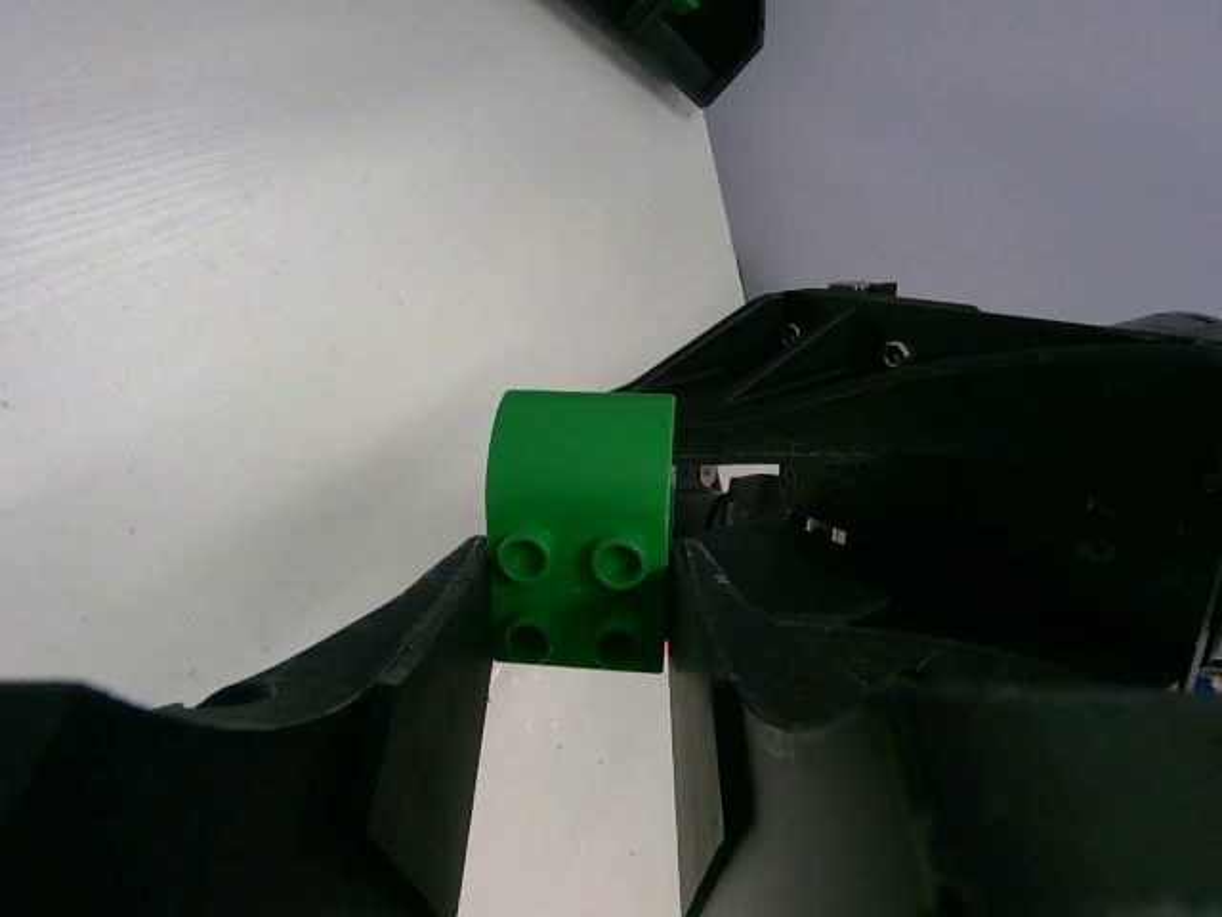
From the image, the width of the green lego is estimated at 3.1 cm.
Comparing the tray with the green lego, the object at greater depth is the tray.
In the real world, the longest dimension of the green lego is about 5.0 cm.
